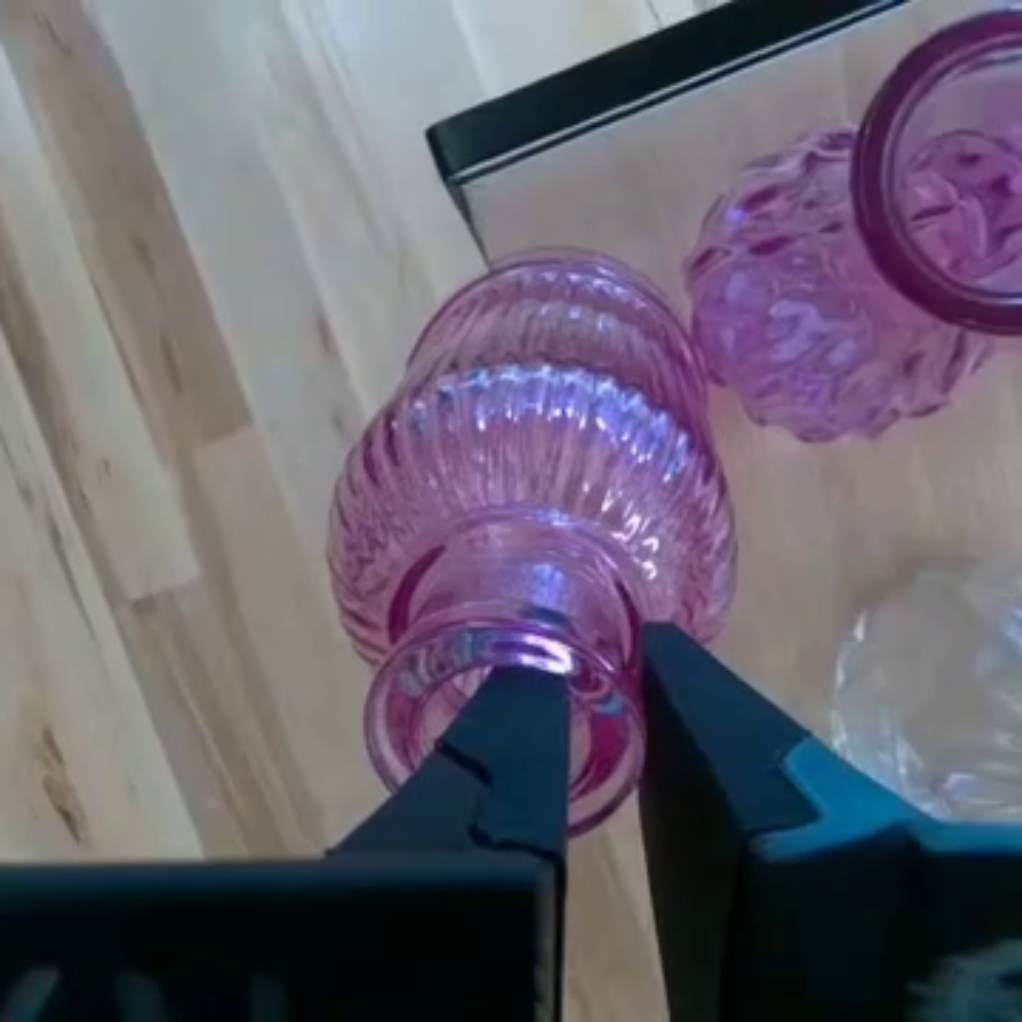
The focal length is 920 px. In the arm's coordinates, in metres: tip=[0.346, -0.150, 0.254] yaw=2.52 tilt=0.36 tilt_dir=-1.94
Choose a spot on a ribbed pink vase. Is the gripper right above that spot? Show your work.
Ribbed pink vase: at (532, 526)
Spot straight below the gripper: (596, 667)
Offset right in the image ≈ -0.007 m
Offset up in the image ≈ 0.017 m
Image right, in the arm's axes = (cos(yaw), sin(yaw)) = (cos(2.52), sin(2.52)) = (-0.813, 0.582)
Image up, in the arm's axes = (-sin(yaw), cos(yaw)) = (-0.582, -0.813)
Move = offset right × image right + offset up × image up = -0.007 × (-0.813, 0.582) + 0.017 × (-0.582, -0.813) = (-0.004, -0.018) m
Target = tip + move = (0.346, -0.150) + (-0.004, -0.018) = (0.342, -0.168) m
Length of the move = √((-0.004)² + (-0.018)²) = 0.018 m
Lined up (within 0.02 m)? 0.018 < 0.02, so yes
